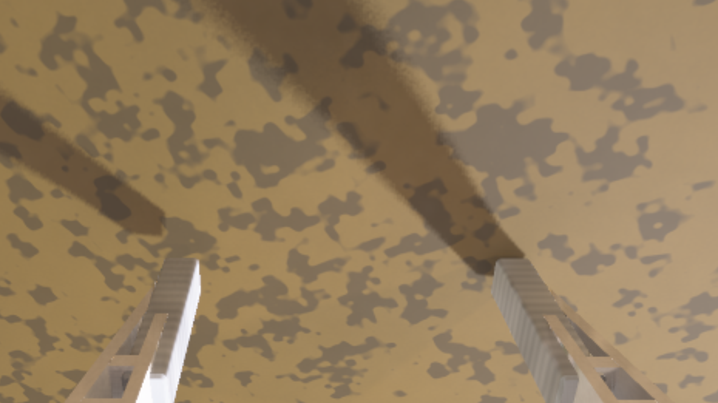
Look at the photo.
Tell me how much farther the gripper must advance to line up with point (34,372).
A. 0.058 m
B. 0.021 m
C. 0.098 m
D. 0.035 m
B
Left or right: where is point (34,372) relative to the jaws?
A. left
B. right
A
